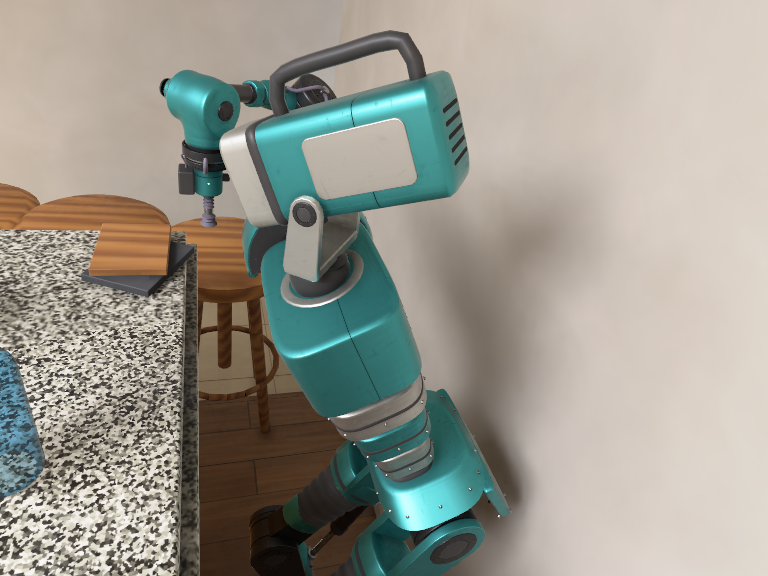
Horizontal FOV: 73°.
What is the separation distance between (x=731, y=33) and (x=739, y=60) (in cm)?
3.4

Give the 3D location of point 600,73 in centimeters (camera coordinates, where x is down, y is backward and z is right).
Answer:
(-30.9, -75.3, 31.2)

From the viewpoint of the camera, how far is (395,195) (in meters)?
0.477

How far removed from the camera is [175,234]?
3.429 ft

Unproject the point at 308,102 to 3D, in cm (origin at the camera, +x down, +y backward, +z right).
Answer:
(-32.1, -90.4, -13.1)

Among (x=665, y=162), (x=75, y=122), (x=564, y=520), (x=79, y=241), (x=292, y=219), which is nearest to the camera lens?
(x=292, y=219)

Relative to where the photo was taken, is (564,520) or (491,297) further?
(491,297)

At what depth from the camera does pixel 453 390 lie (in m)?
1.228

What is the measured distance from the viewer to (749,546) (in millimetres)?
561

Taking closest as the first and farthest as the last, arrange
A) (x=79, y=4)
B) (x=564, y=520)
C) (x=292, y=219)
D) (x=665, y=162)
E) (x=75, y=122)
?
1. (x=292, y=219)
2. (x=665, y=162)
3. (x=564, y=520)
4. (x=79, y=4)
5. (x=75, y=122)

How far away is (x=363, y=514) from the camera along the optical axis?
1621 mm

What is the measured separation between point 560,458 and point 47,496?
0.720 m

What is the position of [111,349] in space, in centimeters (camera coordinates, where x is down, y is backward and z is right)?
(9.0, -76.1, -39.7)

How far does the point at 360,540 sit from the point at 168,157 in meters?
2.200

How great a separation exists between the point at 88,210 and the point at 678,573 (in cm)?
161.1

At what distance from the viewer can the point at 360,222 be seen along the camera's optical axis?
67.9 centimetres

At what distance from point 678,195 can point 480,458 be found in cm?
48.2

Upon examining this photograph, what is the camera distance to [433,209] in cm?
131.0

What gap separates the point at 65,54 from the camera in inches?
85.51

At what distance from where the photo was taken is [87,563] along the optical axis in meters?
0.519

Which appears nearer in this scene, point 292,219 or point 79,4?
point 292,219

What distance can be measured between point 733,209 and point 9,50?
259.4 cm

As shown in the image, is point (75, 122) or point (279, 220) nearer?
point (279, 220)
